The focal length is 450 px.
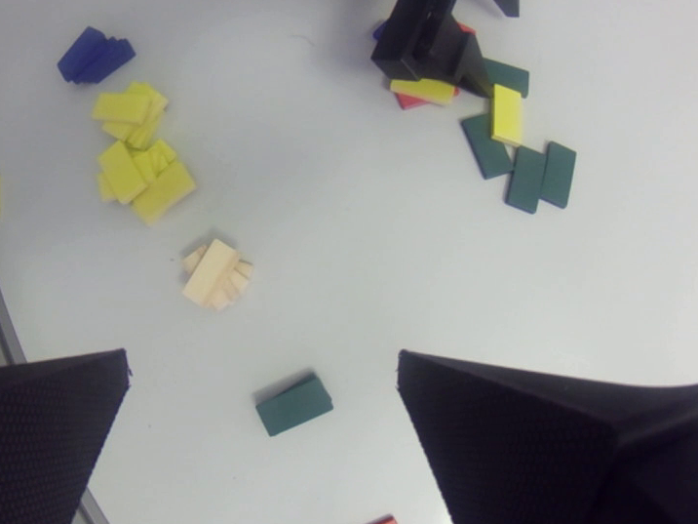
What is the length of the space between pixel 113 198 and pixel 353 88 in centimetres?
17.9

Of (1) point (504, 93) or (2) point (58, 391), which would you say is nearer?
(2) point (58, 391)

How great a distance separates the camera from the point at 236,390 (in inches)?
10.43

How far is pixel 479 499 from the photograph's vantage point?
0.257 feet

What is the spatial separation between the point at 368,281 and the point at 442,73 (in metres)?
0.128

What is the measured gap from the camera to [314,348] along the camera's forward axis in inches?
10.52

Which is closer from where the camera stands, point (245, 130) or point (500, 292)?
point (500, 292)

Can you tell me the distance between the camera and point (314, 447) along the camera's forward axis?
25.8 centimetres

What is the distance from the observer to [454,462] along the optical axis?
0.089 meters

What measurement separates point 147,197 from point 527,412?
0.266 meters

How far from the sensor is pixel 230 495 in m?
0.254

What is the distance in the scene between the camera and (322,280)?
27.3 cm

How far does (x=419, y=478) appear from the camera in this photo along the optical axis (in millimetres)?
253

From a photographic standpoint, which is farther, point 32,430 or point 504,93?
point 504,93

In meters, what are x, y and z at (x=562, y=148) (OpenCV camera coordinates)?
(0.149, -0.074, 0.274)

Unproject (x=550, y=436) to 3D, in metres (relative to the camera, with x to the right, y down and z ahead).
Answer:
(0.032, 0.026, 0.060)

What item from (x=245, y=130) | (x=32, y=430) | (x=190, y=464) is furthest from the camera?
(x=245, y=130)

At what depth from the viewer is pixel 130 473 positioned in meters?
0.258

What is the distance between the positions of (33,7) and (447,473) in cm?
53.1

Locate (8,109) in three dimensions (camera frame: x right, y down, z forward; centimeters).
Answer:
(-31.1, -14.3, 30.8)

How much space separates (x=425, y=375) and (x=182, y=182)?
0.728ft

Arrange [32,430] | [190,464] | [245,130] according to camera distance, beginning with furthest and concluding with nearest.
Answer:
[245,130], [190,464], [32,430]

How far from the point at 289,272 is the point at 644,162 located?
27.5 cm
